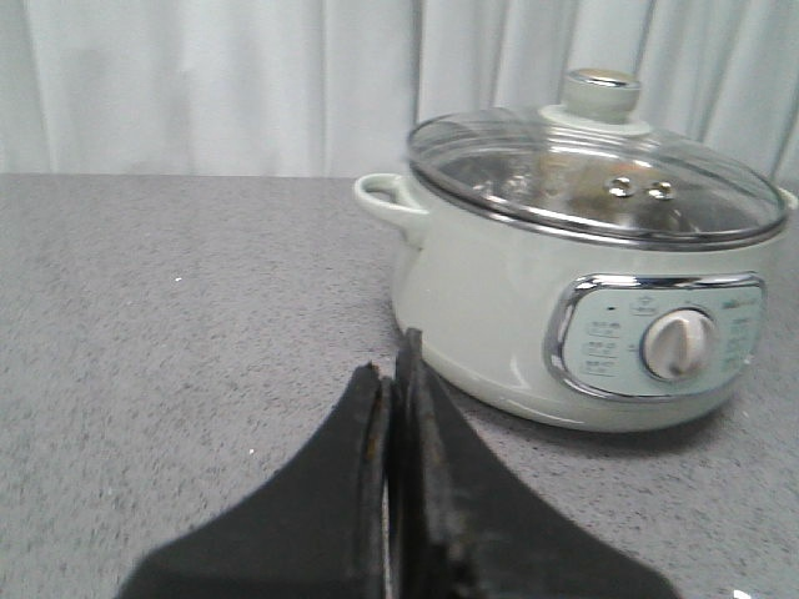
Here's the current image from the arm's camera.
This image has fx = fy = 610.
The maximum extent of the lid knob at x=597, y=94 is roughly 0.04 metres.
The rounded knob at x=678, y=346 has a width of 0.04 metres.
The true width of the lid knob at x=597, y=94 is 0.03 metres.
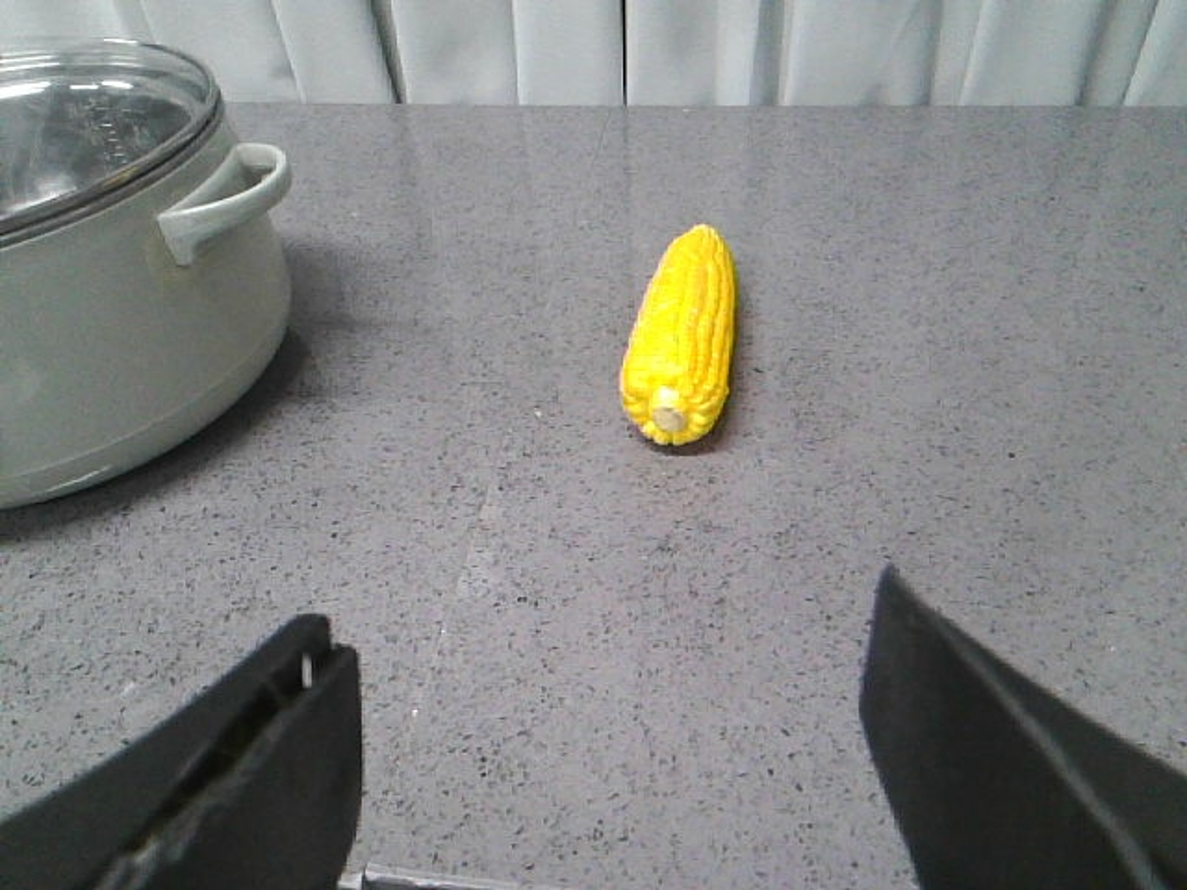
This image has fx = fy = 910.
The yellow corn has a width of 0.05 metres.
